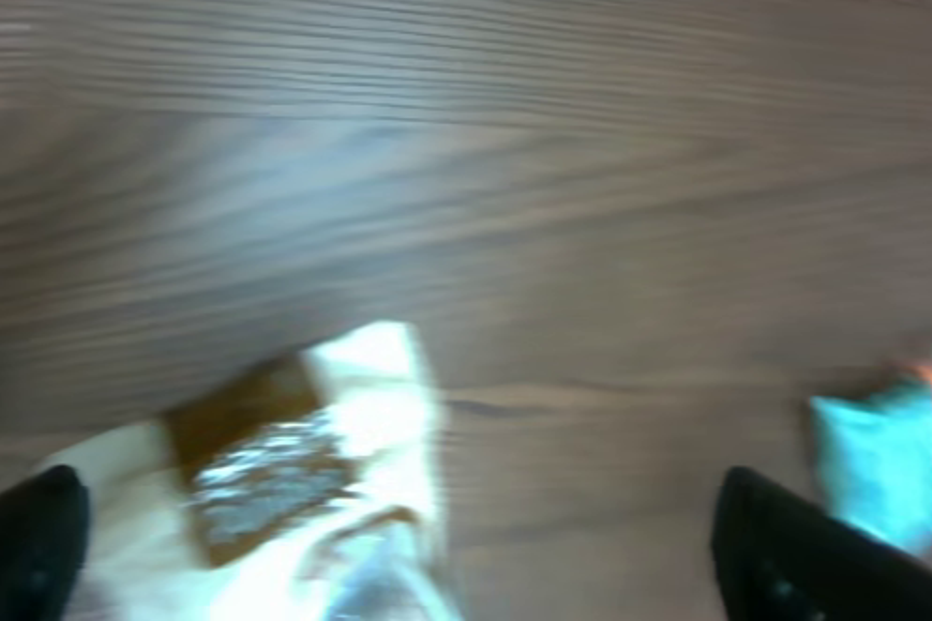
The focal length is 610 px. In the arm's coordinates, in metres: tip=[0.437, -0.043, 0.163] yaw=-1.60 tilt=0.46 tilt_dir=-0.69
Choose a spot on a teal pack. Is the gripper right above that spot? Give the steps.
Teal pack: at (897, 496)
Spot straight below the gripper: (273, 325)
Gap right in the image ≈ 0.351 m
Gap up in the image ≈ -0.111 m
Image right, in the arm's axes = (cos(yaw), sin(yaw)) = (cos(-1.60), sin(-1.60)) = (-0.029, -1.000)
Image up, in the arm's axes = (-sin(yaw), cos(yaw)) = (1.000, -0.029)
Move = gap right × image right + gap up × image up = 0.351 × (-0.029, -1.000) + (-0.111) × (1.000, -0.029) = (-0.121, -0.348) m
New position = tip + move = (0.437, -0.043) + (-0.121, -0.348) = (0.316, -0.391) m
Distance to move = √((-0.121)² + (-0.348)²) = 0.368 m
Lined up (within 0.02 m)? 0.368 ≥ 0.02, so no
